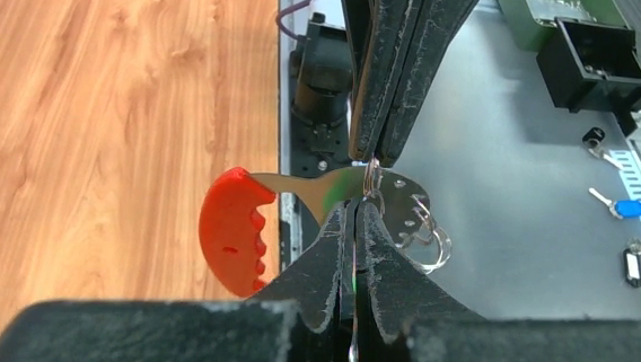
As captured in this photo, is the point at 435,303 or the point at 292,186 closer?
the point at 435,303

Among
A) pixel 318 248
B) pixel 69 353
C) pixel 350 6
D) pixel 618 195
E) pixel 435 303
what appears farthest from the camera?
pixel 618 195

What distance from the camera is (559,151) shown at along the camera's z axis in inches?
25.33

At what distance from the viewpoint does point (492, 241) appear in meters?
0.546

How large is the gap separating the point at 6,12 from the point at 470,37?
63.0cm

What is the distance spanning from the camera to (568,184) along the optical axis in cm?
61.4

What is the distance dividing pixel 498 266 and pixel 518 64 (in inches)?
14.02

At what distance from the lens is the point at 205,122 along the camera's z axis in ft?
1.874

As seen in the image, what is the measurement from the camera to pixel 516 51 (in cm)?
74.4

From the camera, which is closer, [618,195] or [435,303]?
[435,303]

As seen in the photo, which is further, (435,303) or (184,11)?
(184,11)

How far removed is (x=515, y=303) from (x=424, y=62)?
17.99 inches

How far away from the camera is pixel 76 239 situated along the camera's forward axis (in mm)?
473

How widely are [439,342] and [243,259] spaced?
0.162 m

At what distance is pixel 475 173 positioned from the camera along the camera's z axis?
1.958 feet

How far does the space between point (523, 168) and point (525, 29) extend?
25.7 centimetres

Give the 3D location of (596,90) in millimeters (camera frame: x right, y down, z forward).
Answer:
(389, -127, 651)

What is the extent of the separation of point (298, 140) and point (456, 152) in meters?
0.202

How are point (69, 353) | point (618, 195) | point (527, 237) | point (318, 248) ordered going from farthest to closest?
1. point (618, 195)
2. point (527, 237)
3. point (318, 248)
4. point (69, 353)

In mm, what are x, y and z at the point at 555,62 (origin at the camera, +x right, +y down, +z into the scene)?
(346, -174, 684)

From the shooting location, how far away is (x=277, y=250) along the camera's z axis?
501 mm

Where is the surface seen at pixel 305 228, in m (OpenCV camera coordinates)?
(-0.015, 0.049, 0.519)

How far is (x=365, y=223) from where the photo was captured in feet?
0.416
